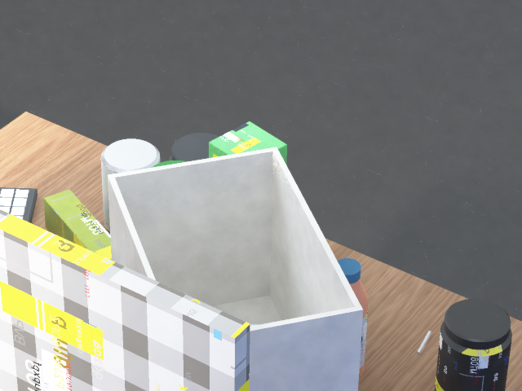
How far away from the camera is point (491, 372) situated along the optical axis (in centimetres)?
199.0

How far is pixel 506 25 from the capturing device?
13.838 ft

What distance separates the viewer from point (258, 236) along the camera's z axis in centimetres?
215.1

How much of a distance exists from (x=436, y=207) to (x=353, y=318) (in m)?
1.81

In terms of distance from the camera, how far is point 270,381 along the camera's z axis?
1.88 m

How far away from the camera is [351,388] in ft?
6.31

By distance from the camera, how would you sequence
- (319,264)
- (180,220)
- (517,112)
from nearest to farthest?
(319,264) < (180,220) < (517,112)

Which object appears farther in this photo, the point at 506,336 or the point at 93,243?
the point at 93,243

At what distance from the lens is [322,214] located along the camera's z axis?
3629 millimetres

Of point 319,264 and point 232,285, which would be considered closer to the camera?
point 319,264

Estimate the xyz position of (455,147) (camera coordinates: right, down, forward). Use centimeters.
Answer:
(41.1, -10.1, 382.0)

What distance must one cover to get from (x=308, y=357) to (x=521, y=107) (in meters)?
2.17

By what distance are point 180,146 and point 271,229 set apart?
205 mm

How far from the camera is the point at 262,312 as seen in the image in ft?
7.17

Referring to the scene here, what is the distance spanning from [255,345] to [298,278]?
0.23 meters

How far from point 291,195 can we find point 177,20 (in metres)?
2.23

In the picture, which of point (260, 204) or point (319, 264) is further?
point (260, 204)

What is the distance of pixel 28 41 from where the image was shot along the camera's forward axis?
13.566 ft

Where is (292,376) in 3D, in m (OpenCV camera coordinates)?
(0.033, 0.189, 1.886)

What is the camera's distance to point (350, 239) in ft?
11.69

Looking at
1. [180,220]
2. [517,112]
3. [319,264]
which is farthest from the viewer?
[517,112]

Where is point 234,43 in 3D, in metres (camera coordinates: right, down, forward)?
(-0.061, -0.348, 4.139)

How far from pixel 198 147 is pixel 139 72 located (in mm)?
1773
